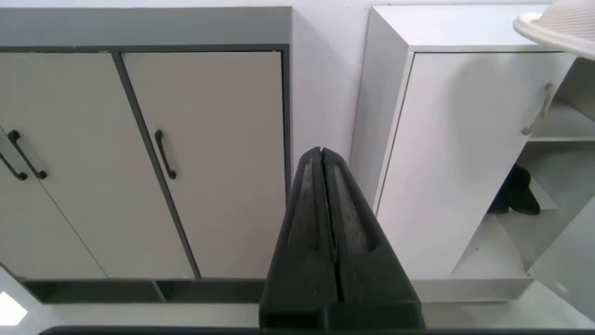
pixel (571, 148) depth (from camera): 70 centimetres
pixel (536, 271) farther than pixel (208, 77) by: 35 centimetres
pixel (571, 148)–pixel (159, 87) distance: 87 centimetres
